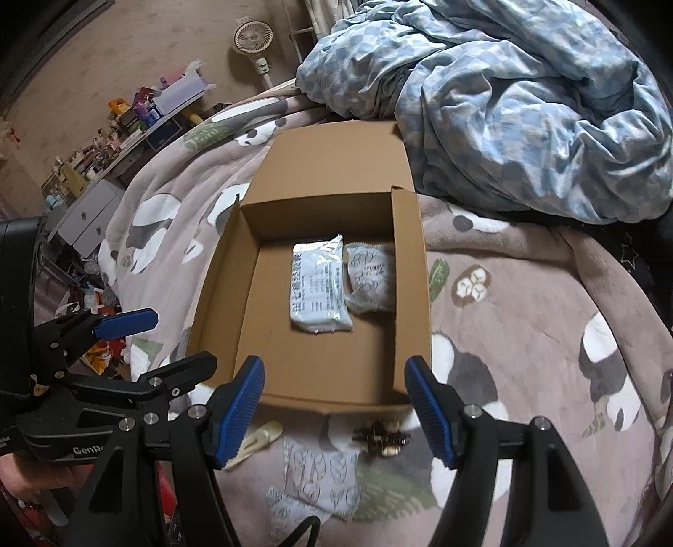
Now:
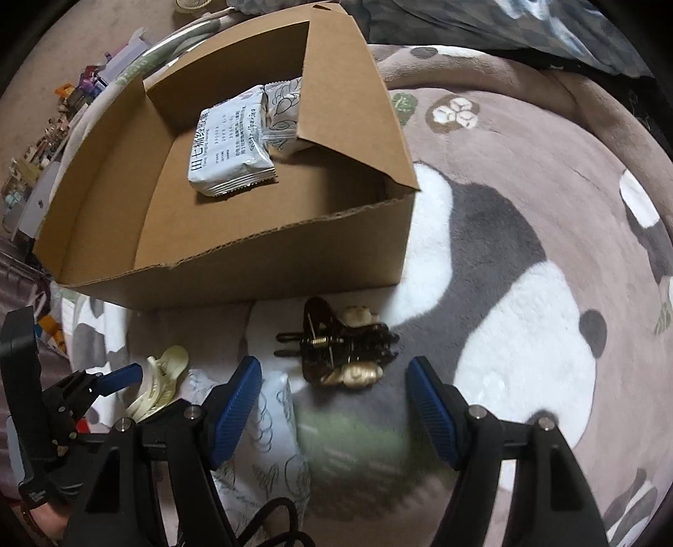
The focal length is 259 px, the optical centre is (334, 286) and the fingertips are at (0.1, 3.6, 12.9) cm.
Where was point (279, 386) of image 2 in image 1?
[353, 455]
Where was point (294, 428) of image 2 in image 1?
[355, 474]
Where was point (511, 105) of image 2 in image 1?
[516, 273]
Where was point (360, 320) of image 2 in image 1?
[394, 427]
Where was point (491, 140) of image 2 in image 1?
[489, 314]
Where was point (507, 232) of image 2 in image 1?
[478, 385]
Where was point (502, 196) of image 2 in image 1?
[482, 362]
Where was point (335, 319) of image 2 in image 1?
[383, 427]
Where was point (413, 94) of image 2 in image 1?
[448, 262]
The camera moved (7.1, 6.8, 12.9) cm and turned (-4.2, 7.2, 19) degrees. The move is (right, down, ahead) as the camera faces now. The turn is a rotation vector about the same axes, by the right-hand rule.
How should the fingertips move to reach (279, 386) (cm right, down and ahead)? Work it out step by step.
Match in image 1: (353, 455)
Lens distortion: too large to triangulate
Depth ≈ 14.3 cm
Right of the camera ≈ -3.3 cm
Down from the camera ≈ 5.9 cm
From the fingertips = (right, down, depth) − fingertips = (-3.3, 5.9, 14.3) − (0.1, 3.6, 12.9) = (-3.4, 2.3, 1.4) cm
Between the fingers? no
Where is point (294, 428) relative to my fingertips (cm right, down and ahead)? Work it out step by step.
Match in image 1: (355, 474)
Lens distortion: too large to triangulate
Depth ≈ 13.6 cm
Right of the camera ≈ -2.4 cm
Down from the camera ≈ 8.5 cm
From the fingertips = (right, down, depth) − fingertips = (-2.4, 8.5, 13.6) − (0.1, 3.6, 12.9) = (-2.5, 4.9, 0.7) cm
Between the fingers? no
